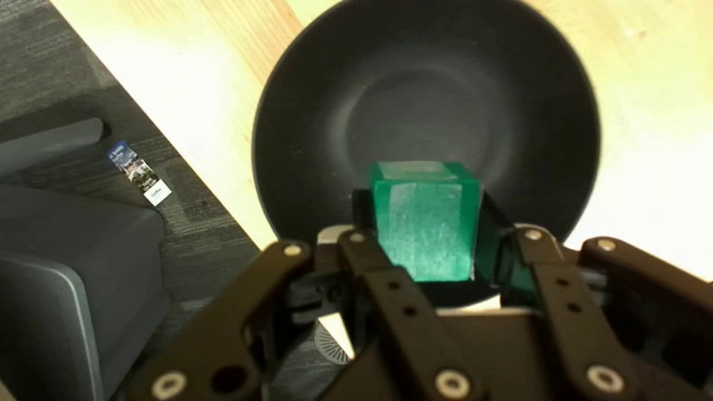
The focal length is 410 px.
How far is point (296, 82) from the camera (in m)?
0.227
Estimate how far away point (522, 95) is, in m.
0.234
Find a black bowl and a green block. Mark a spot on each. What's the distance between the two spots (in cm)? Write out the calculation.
Black bowl: at (444, 79), depth ≈ 25.0 cm
Green block: at (426, 191), depth ≈ 14.9 cm
Offset in the image plane ≈ 7.6 cm
Depth offset = 25.0 - 14.9 = 10.1 cm
Straight-line distance = √(offset in the image plane² + depth offset²) = √(7.6² + 10.1²) = 12.6 cm
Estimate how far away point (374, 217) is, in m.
0.143
